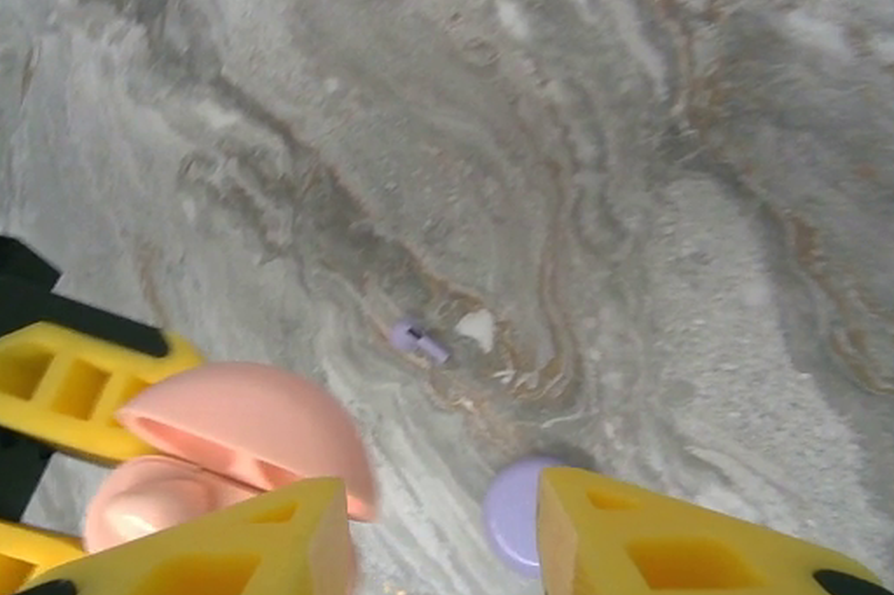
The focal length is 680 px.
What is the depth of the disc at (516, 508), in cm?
27.2
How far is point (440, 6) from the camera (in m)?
0.407
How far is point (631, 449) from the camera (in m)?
0.298
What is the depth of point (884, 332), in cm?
28.1
